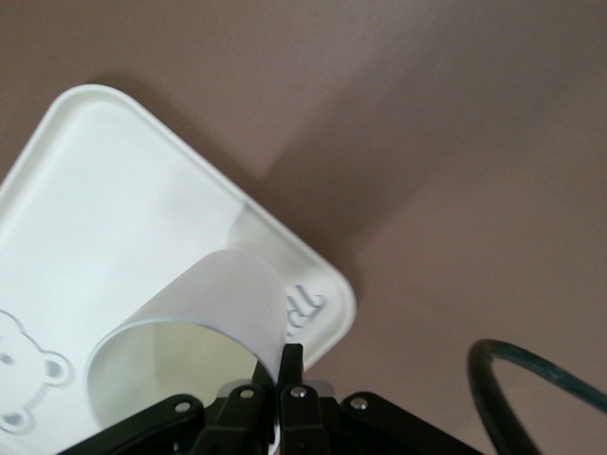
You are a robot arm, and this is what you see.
Estimate depth: the cup at [204, 317]. 12.0cm
Estimate depth: pixel [455, 216]. 23.1cm
Estimate depth: the tray at [104, 209]. 23.0cm
Estimate depth: pixel [137, 344]. 15.0cm
Estimate depth: pixel [558, 27]. 19.8cm
